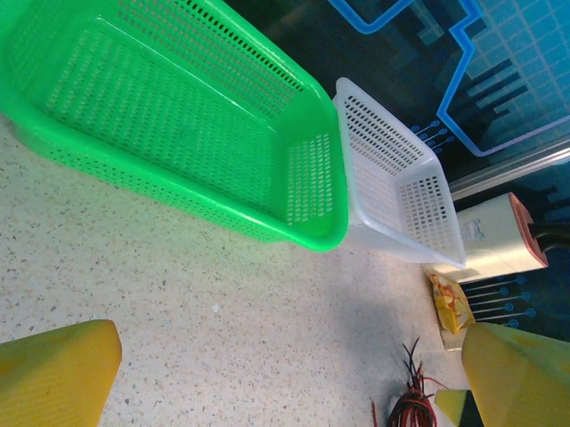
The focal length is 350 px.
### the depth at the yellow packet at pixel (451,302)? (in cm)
~68.7 cm

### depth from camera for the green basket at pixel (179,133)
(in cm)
~41.3 cm

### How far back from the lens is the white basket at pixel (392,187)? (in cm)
~76.0 cm

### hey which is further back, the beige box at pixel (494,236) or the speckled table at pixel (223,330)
The beige box

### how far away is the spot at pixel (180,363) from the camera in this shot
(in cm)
~32.4 cm

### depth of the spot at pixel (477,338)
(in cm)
~8.6 cm

